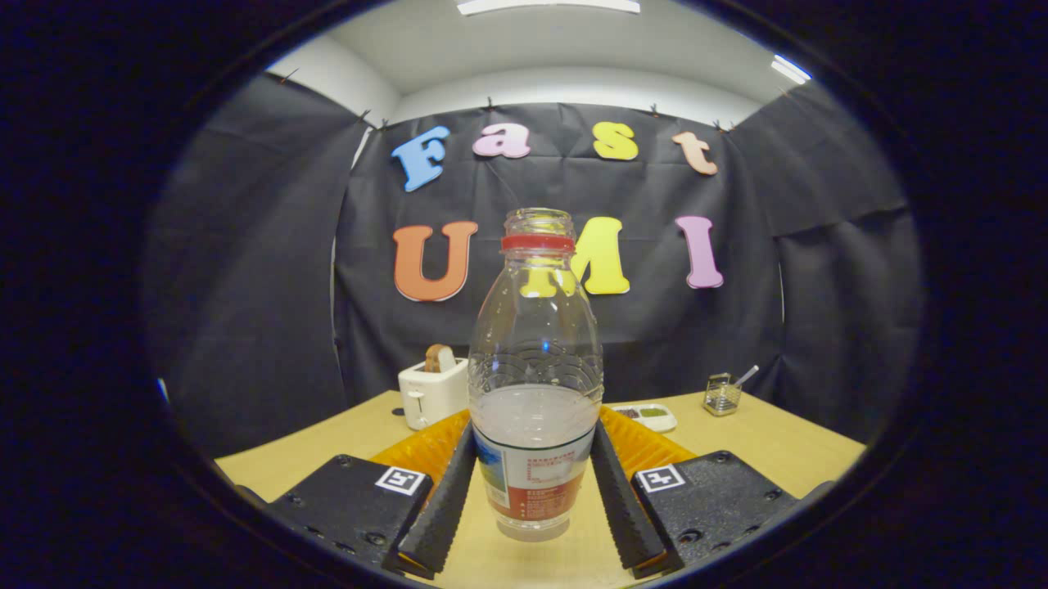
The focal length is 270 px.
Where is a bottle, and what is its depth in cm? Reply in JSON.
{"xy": [536, 357], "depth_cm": 9.8}
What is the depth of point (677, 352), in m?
0.79
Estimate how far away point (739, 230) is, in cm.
80.2
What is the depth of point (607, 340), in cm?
79.9
